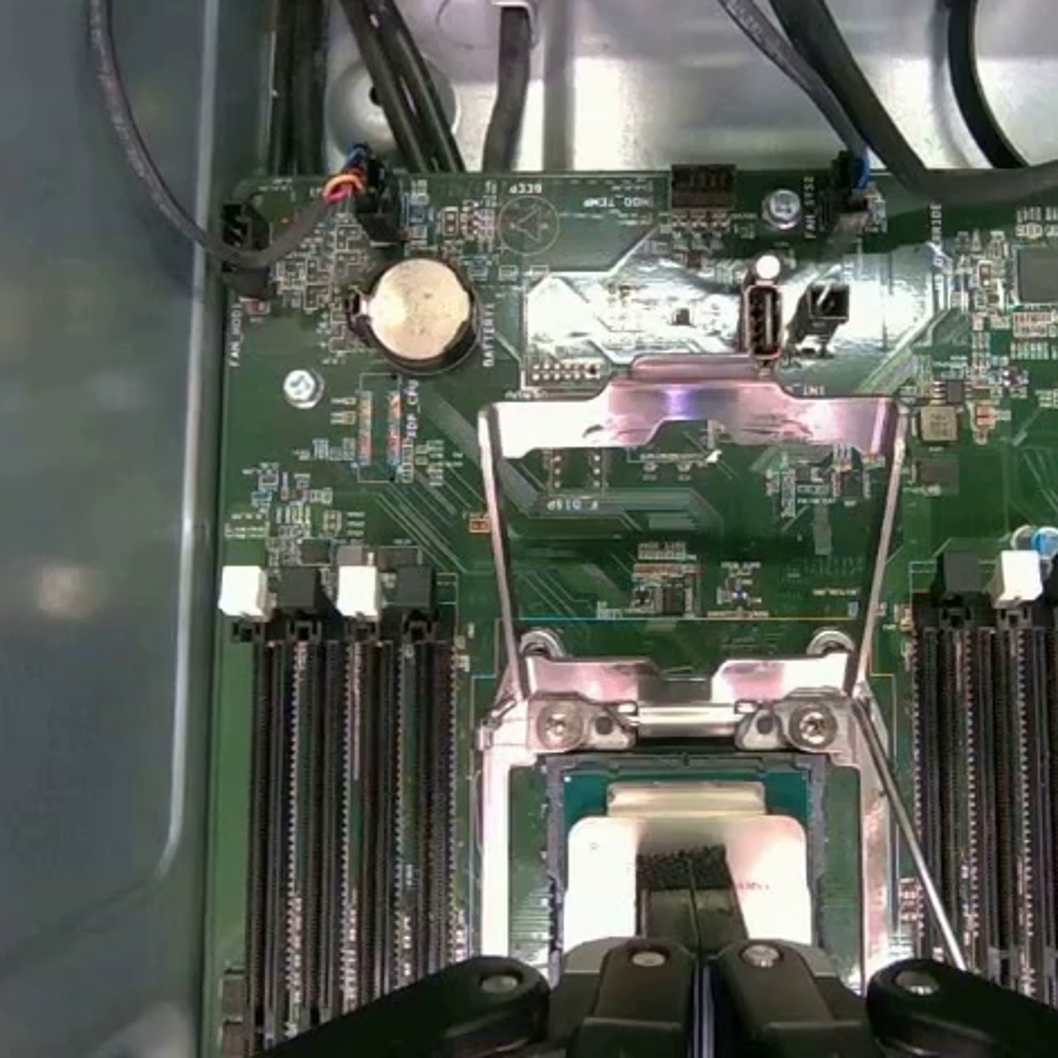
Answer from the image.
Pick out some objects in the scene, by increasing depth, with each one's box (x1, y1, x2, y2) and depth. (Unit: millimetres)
1. black memory slot: [966, 627, 1000, 977], 163 mm
2. black memory slot: [986, 631, 1024, 988], 164 mm
3. metal CPU socket bracket: [478, 355, 934, 973], 164 mm
4. black memory slot: [346, 636, 407, 1004], 165 mm
5. black memory slot: [402, 620, 456, 975], 166 mm
6. black memory slot: [912, 629, 943, 955], 167 mm
7. black cable: [483, 7, 532, 171], 195 mm

